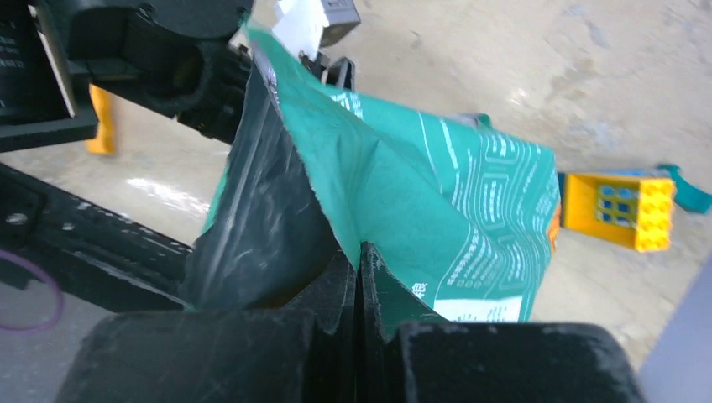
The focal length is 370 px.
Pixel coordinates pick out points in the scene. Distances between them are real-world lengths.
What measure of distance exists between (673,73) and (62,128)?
60.5 cm

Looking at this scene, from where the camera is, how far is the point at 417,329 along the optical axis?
0.03 m

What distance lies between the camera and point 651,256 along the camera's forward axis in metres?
0.48

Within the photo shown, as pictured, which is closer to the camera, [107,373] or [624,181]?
[107,373]

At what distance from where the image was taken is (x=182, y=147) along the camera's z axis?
0.42 meters

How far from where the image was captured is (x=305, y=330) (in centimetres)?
3.5

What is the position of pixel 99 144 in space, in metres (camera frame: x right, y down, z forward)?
(-0.286, -0.067, 0.392)

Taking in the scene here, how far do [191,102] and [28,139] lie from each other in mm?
75

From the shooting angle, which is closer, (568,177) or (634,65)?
(568,177)

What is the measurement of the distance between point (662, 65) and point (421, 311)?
54.0cm

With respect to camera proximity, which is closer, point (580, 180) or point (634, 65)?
point (580, 180)

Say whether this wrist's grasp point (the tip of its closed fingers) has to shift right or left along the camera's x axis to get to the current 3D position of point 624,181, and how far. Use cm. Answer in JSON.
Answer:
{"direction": "right", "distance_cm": 24.8}

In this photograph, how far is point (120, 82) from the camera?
191 millimetres

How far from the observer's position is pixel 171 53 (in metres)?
0.17

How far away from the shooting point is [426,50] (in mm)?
421

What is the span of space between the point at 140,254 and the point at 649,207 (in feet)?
1.75

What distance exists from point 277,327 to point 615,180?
40.8cm

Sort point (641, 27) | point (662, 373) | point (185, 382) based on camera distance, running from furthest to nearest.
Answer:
point (662, 373) → point (641, 27) → point (185, 382)

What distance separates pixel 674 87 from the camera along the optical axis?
446mm

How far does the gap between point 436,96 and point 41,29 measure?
0.35 meters

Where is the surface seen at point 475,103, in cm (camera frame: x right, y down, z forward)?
(13.4, -12.2, 43.3)

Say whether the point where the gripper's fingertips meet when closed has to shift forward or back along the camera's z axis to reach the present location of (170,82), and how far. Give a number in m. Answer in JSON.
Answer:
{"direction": "forward", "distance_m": 0.044}

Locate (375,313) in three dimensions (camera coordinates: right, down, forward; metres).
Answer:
(0.003, 0.023, 0.079)

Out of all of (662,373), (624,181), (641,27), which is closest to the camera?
(624,181)

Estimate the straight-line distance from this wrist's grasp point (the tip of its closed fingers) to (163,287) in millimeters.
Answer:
379

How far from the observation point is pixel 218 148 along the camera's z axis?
42.1cm

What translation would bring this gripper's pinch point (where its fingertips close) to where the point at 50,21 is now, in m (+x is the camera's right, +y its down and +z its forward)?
(-0.144, -0.113, 0.021)
